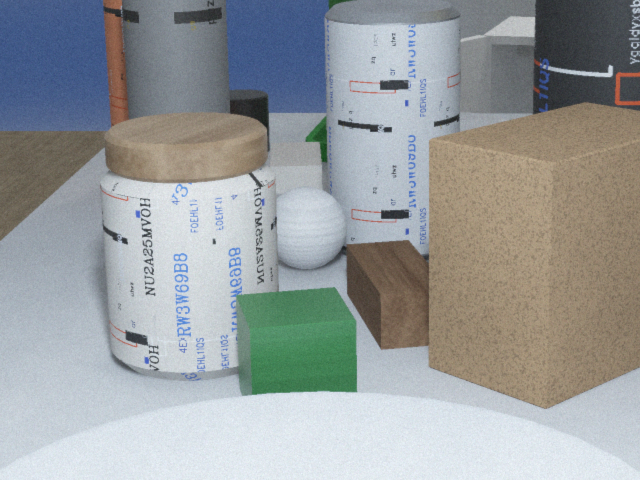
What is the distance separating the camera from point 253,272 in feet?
1.79

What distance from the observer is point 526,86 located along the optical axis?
2.21m

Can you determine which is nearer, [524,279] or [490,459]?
[490,459]

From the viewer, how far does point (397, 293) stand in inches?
22.59

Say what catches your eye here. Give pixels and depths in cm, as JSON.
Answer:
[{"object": "block", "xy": [390, 292], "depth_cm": 57.5}, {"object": "box", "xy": [537, 252], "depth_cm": 50.4}]

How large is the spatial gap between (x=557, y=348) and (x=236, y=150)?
5.50 inches

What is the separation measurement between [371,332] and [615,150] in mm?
139

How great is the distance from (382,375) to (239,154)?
0.340 ft

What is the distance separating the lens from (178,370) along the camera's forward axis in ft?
1.78

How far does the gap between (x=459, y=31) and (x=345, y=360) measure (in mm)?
232

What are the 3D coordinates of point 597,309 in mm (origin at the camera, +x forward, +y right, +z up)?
(526, 104, -26)

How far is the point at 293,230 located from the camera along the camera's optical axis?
2.178ft

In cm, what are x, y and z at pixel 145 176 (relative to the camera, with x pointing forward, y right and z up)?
(52.8, -6.5, 2.4)

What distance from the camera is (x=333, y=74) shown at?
2.226 feet

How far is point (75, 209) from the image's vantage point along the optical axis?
80.1 centimetres

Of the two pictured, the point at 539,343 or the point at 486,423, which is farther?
the point at 539,343

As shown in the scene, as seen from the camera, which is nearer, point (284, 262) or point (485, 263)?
point (485, 263)

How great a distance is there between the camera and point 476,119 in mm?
845
